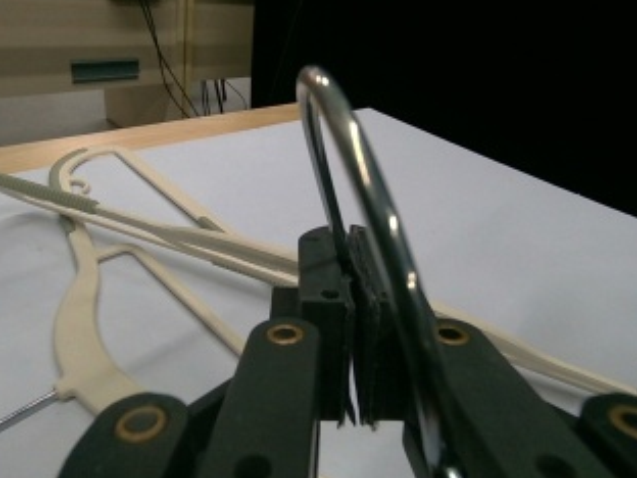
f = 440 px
Question: Judging by depth only, is the spot at (237,270) nearer to the viewer than the spot at (103,60)?
Answer: Yes.

Question: Which of the spot at (78,19) and the spot at (150,250) is at the greater distance from the camera?
Answer: The spot at (78,19).

Question: What distance separates the spot at (219,235) from the camera?
Answer: About 25.2 centimeters.

